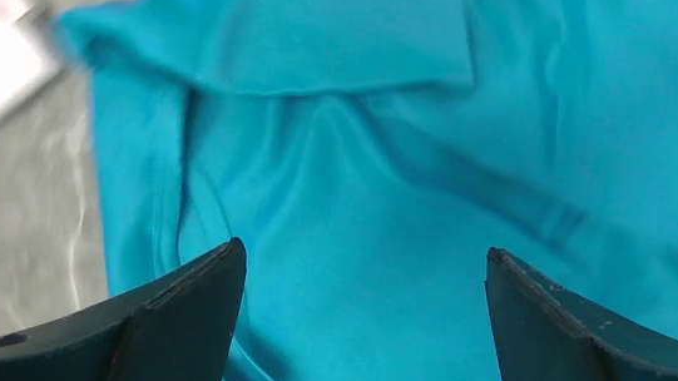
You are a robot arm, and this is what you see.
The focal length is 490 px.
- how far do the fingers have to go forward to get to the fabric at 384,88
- Roughly 0.128 m ahead of the tips.
